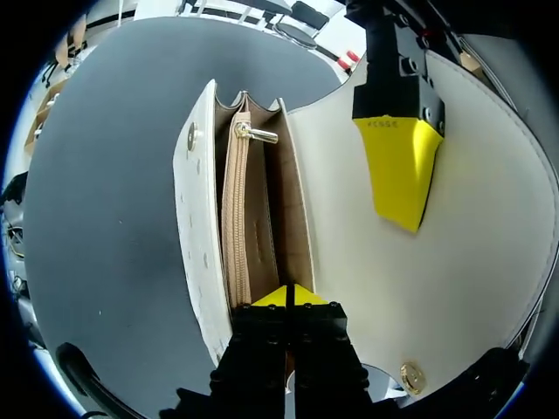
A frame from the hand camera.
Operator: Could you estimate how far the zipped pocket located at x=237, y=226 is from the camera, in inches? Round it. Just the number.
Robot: 3
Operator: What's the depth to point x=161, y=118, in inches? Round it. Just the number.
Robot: 7
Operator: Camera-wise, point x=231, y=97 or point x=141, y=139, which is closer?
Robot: point x=141, y=139
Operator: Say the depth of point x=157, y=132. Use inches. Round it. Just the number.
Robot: 6
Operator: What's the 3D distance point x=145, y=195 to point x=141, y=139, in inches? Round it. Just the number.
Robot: 3
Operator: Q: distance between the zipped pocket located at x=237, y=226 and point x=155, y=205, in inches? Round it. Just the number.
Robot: 5
